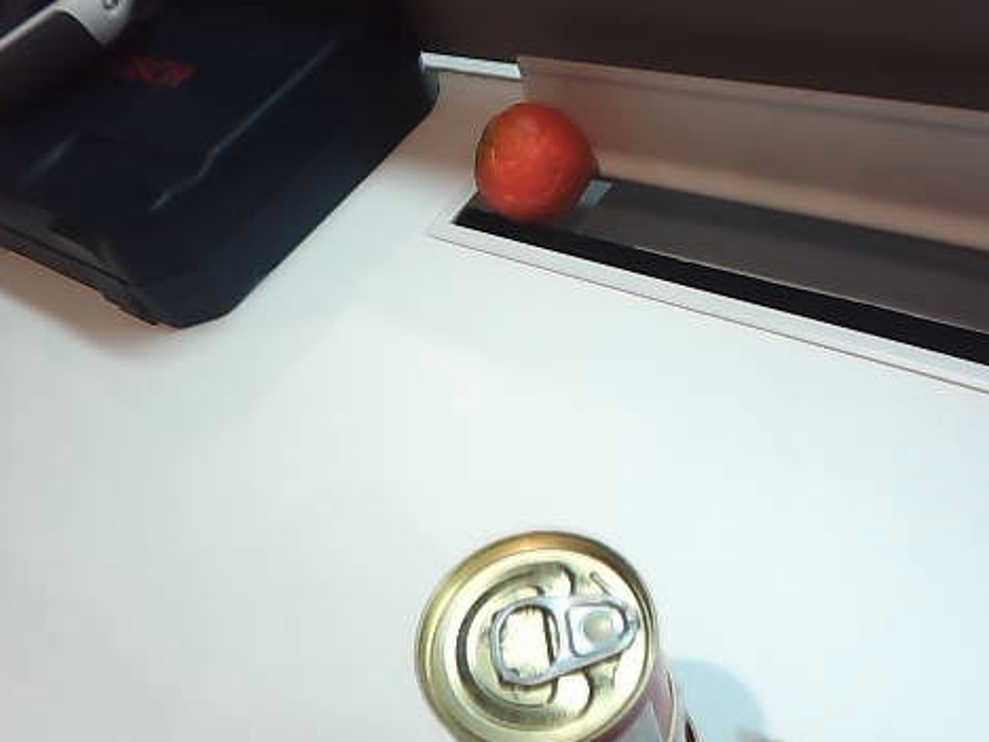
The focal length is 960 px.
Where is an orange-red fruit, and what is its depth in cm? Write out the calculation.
Pixel: (535, 157)
Opposite edges: (476, 161), (596, 161)
Size in pixels = 596 − 476 = 120 px
Real size ≈ 7.3 cm
Depth = focal length × real size ÷ size in pixels = 960 × 7.3 ÷ 120 = 58.4 cm
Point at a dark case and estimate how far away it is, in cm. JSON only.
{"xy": [168, 123], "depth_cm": 65.2}
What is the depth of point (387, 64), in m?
0.662
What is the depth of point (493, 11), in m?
0.651
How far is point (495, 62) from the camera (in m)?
0.692
